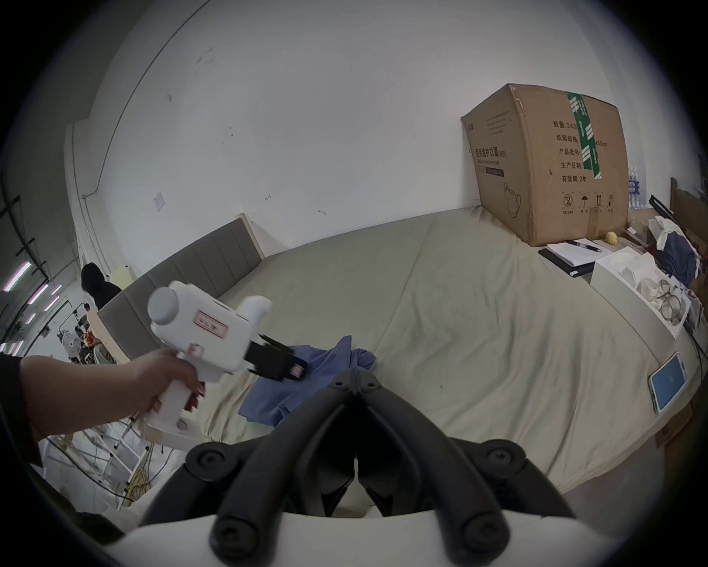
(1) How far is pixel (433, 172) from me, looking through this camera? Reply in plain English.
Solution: 0.990 meters or so.
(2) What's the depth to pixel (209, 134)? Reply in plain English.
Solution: I'd say 1.056 meters.
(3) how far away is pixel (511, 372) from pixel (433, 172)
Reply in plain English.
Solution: I get 1.071 meters.
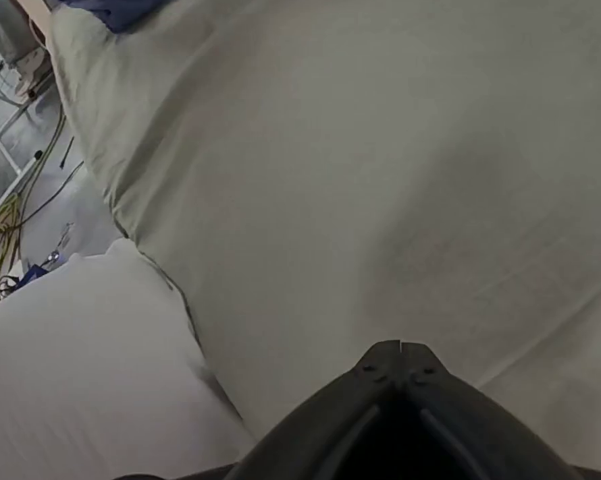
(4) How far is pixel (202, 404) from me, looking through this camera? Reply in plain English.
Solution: 0.197 meters or so.
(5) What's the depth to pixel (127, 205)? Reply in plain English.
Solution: I'd say 0.274 meters.
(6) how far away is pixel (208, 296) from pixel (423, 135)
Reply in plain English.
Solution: I get 0.156 meters.
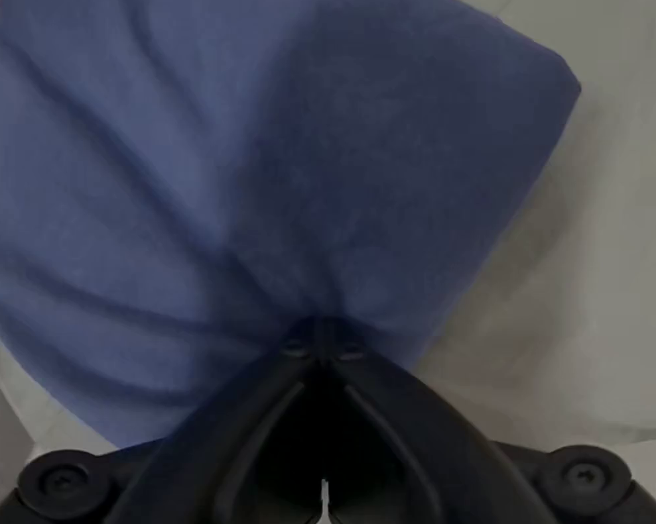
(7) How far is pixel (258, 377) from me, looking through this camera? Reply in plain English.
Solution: 0.088 meters or so.
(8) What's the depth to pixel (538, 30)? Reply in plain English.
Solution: I'd say 0.114 meters.
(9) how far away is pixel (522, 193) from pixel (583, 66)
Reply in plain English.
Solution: I get 0.060 meters.
